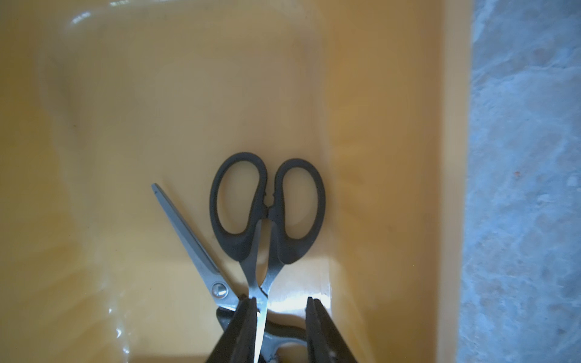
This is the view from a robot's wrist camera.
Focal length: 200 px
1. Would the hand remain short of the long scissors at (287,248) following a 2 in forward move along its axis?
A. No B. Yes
A
